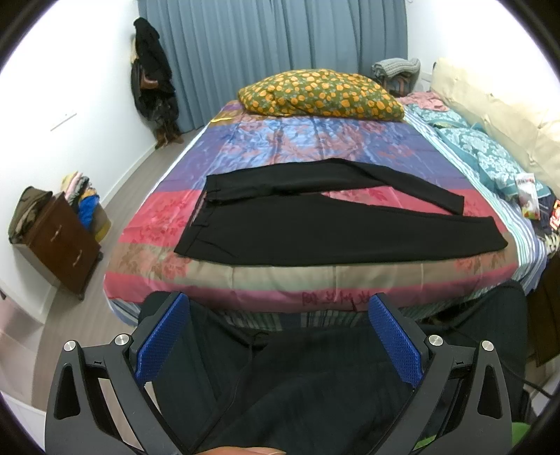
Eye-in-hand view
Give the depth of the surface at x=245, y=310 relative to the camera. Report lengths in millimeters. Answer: 435 mm
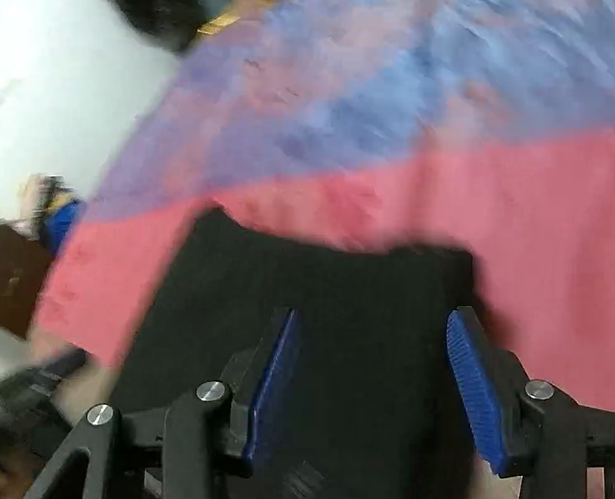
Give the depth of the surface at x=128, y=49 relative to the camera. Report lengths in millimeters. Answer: 2149 mm
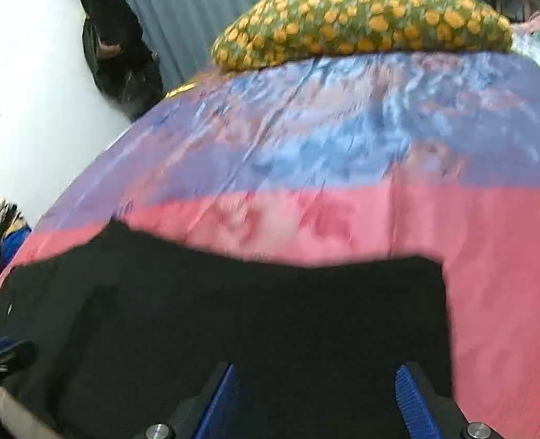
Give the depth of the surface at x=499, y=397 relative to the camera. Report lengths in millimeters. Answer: 121 mm
